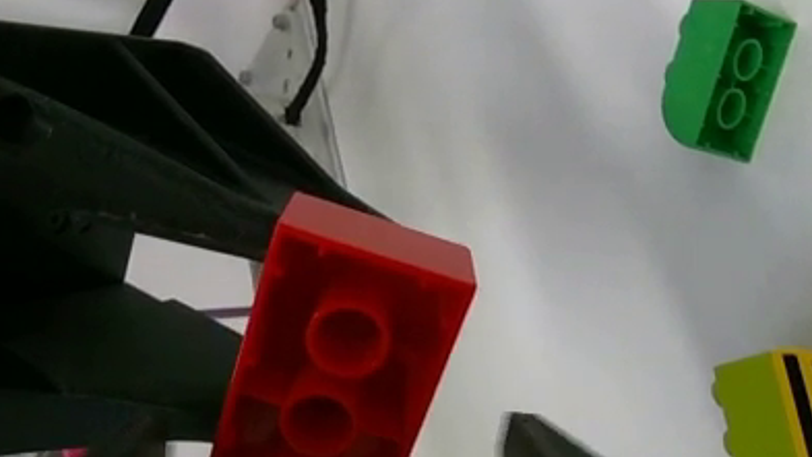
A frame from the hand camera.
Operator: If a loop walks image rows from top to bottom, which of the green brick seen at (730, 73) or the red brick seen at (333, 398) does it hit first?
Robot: the green brick
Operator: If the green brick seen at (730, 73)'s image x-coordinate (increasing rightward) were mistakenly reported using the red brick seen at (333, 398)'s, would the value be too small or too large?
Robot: too small
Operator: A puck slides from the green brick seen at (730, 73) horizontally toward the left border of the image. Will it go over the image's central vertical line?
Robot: yes
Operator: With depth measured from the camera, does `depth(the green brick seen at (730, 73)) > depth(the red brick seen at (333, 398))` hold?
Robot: yes
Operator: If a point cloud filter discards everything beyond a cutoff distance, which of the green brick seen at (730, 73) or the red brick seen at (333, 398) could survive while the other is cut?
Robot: the red brick
